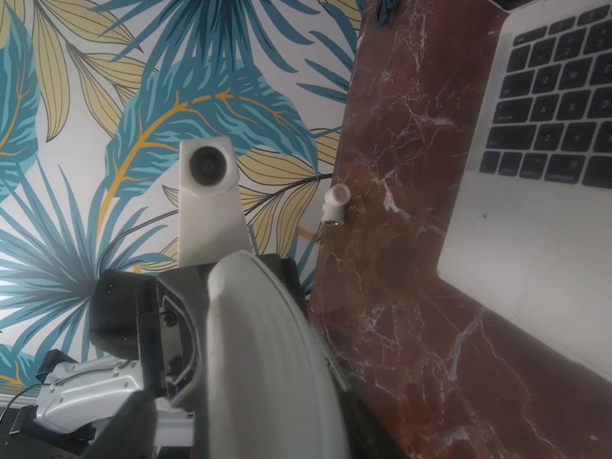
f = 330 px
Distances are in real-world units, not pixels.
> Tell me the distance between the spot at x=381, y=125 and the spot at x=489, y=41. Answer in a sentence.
I'd say 18.2 cm.
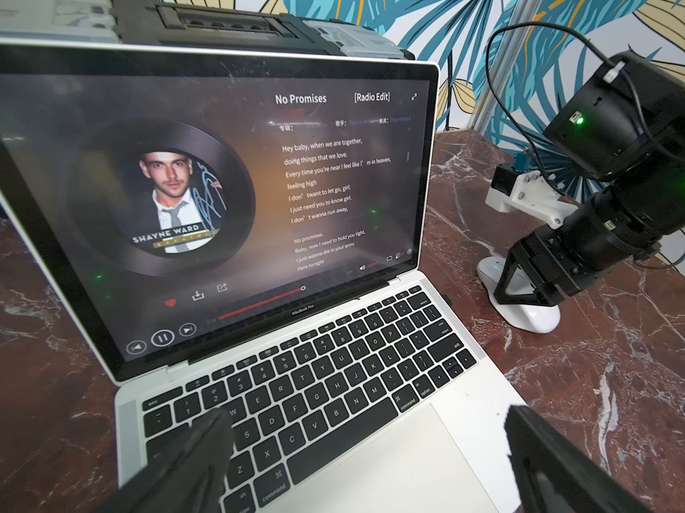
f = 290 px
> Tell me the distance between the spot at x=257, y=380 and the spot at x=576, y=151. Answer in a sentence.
I'd say 31.7 cm.
